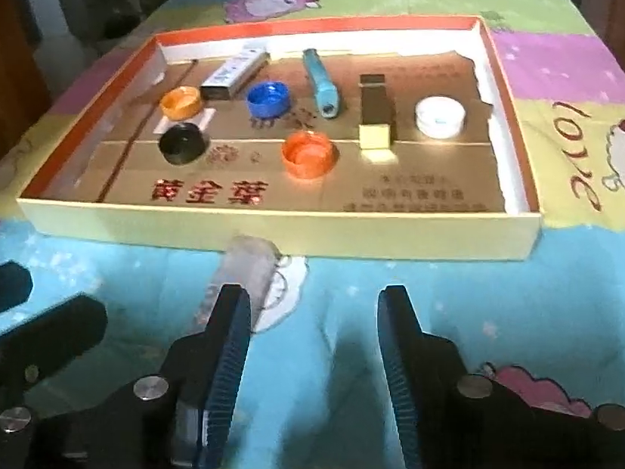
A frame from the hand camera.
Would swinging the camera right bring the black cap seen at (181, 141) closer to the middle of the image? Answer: no
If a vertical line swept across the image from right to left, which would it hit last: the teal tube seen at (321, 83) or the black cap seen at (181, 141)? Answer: the black cap
